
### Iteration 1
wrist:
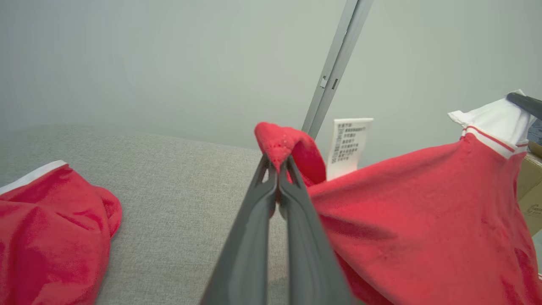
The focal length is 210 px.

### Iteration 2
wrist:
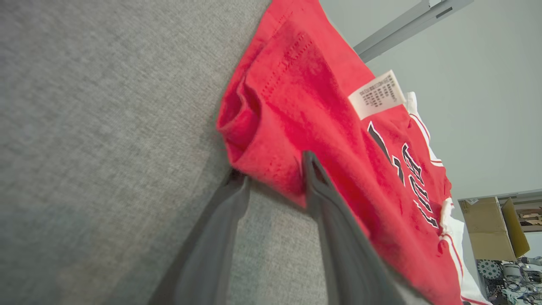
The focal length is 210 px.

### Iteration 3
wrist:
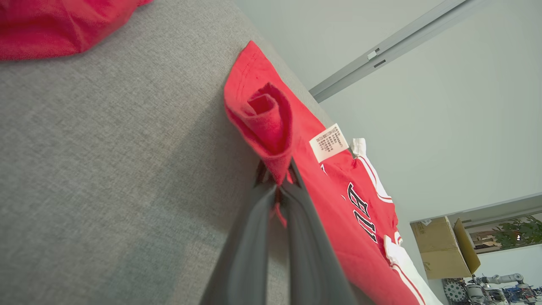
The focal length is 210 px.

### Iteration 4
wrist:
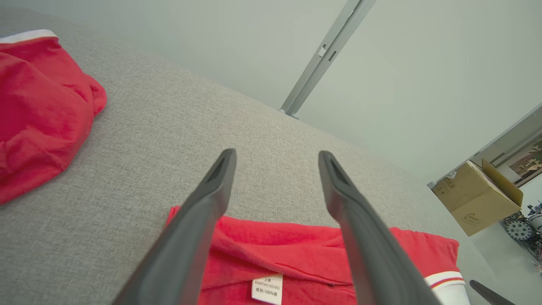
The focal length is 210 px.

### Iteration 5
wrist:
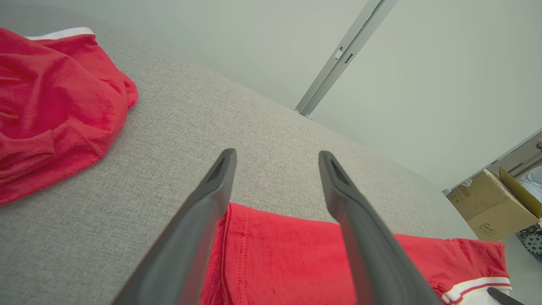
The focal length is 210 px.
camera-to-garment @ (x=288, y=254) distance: 7in
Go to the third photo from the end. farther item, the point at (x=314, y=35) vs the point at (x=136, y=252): the point at (x=314, y=35)
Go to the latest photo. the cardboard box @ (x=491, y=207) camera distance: 35in
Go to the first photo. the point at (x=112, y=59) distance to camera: 18in
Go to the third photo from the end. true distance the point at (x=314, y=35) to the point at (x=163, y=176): 23in
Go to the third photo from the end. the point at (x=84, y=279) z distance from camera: 3in
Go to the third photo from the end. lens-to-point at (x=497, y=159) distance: 29in
